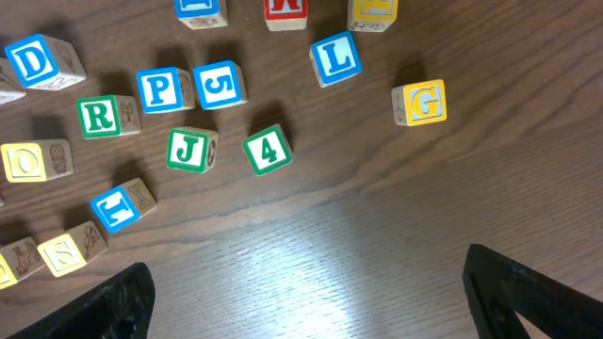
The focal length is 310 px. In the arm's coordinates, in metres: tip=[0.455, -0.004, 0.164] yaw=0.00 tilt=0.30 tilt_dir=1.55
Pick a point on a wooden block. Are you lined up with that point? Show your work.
Wooden block: at (417, 98)
Going straight down, the gripper lands at: (298, 182)
Error right in the picture ~ 0.087 m
Error up in the picture ~ 0.069 m
Picture right, in the arm's axes = (cos(yaw), sin(yaw)) = (cos(0.00), sin(0.00)) = (1.000, 0.000)
Picture up, in the arm's axes = (-sin(yaw), cos(yaw)) = (0.000, 1.000)
Move = error right * picture right + error up * picture up = 0.087 * (1.000, 0.000) + 0.069 * (0.000, 1.000) = (0.087, 0.069) m
New position = tip + move = (0.455, -0.004) + (0.087, 0.069) = (0.542, 0.065) m
Length of the move = sqrt(0.087**2 + 0.069**2) = 0.111 m
Lined up (within 0.02 m)? 0.111 >= 0.02, so no
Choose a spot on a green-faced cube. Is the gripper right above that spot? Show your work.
Green-faced cube: at (193, 141)
Going straight down, the gripper lands at: (298, 182)
Error right in the picture ~ -0.078 m
Error up in the picture ~ 0.037 m
Picture right, in the arm's axes = (cos(yaw), sin(yaw)) = (cos(0.00), sin(0.00)) = (1.000, 0.000)
Picture up, in the arm's axes = (-sin(yaw), cos(yaw)) = (0.000, 1.000)
Move = error right * picture right + error up * picture up = -0.078 * (1.000, 0.000) + 0.037 * (0.000, 1.000) = (-0.078, 0.037) m
New position = tip + move = (0.455, -0.004) + (-0.078, 0.037) = (0.377, 0.033) m
Length of the move = sqrt((-0.078)**2 + 0.037**2) = 0.086 m
Lined up (within 0.02 m)? 0.086 >= 0.02, so no
